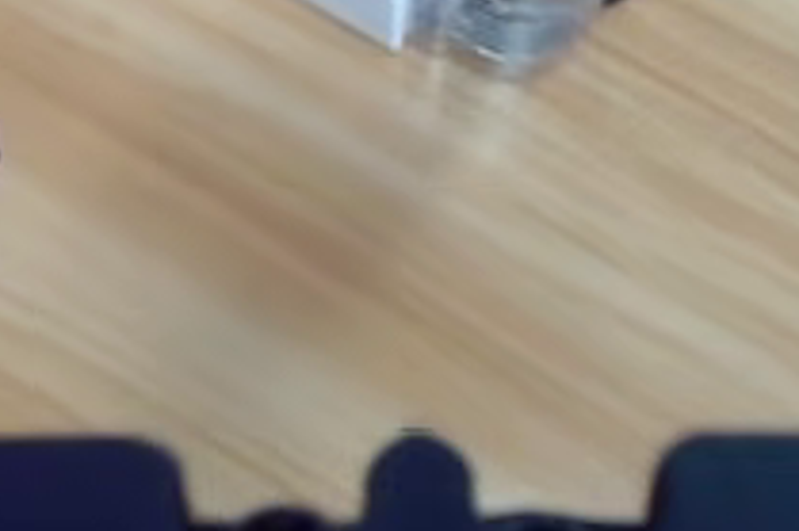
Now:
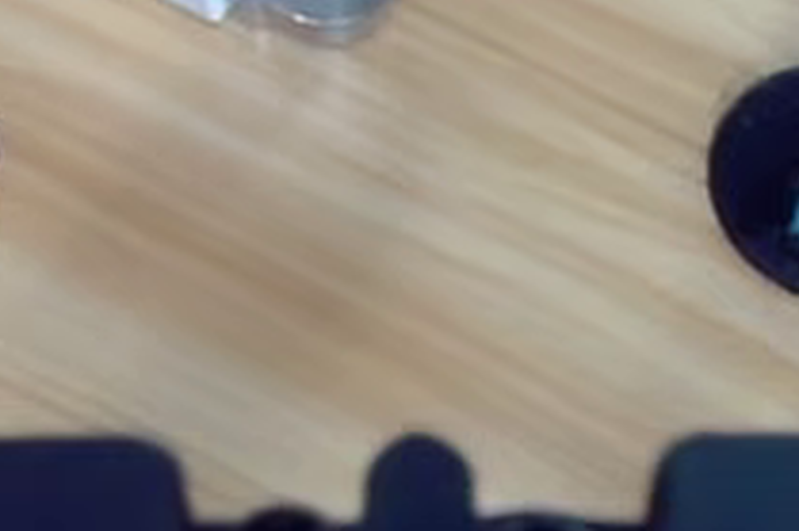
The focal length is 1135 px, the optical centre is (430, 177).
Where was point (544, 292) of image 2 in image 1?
[727, 359]
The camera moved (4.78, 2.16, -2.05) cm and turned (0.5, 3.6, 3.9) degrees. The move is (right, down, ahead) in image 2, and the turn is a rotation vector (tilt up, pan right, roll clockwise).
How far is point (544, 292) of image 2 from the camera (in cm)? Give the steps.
Same point in image 1: (727, 359)
Lens distortion: small
Without the rotation = (727, 359) rotated by (-0.5, -3.6, -3.9) degrees = (664, 348)
Disparity in x = 664 - 544 = 120 px
Pixels from centre = 664 - 430 = 234 px
Depth = (focal length * move right - pixels from centre * move ahead) / disparity = (1135 * 4.78 - 234 * (-2.05)) / 120 = (5425.3 - (-479.7)) / 120 = 5905 / 120 = 49.2 cm
